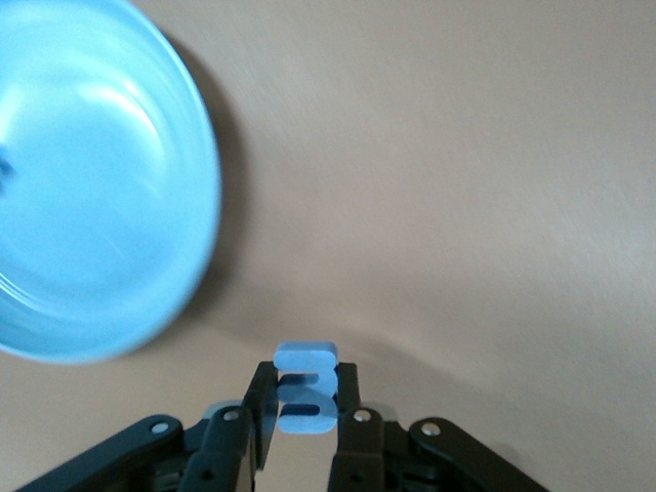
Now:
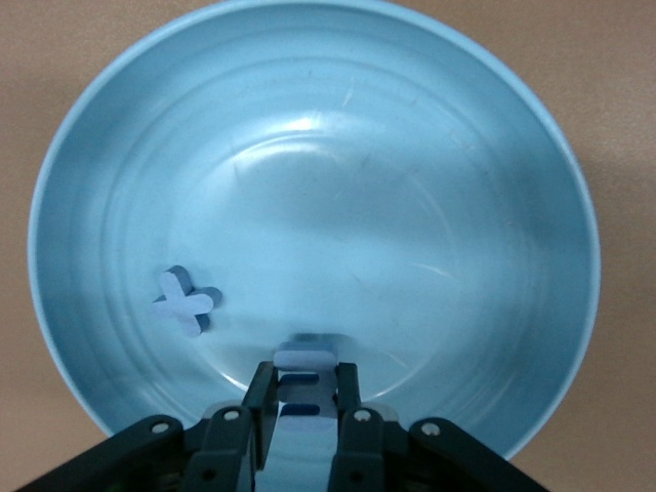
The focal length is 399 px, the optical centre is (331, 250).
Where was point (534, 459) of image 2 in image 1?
[210, 369]
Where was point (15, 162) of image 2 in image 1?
out of view
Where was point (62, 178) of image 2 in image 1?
out of view
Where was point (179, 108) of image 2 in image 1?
out of view
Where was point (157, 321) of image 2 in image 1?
out of view
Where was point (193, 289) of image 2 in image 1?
out of view
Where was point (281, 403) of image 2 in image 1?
moved
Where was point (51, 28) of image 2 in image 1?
out of view
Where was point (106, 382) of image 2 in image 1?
out of view
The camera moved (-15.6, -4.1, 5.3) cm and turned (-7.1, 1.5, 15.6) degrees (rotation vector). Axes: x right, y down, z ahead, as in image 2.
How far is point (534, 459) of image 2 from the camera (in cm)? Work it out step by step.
Match in image 1: (210, 369)
Lens distortion: small
Corrected for the turn = (210, 369) rotated by (7.1, -1.5, -15.6) degrees = (232, 346)
Shift in x = 232 − 534 = -302 px
Pixels from centre = 232 − 331 = -99 px
Depth = (focal length × move right − pixels from centre × move ahead) / shift = (399 × (-15.6) − (-99) × 5.3) / (-302) = (-6224.4 − (-524.7)) / (-302) = -5699.7 / (-302) = 18.9 cm
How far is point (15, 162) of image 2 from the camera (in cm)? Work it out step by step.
Match in image 1: out of view, so can't triangulate
Depth by eye ≈ 15.6 cm
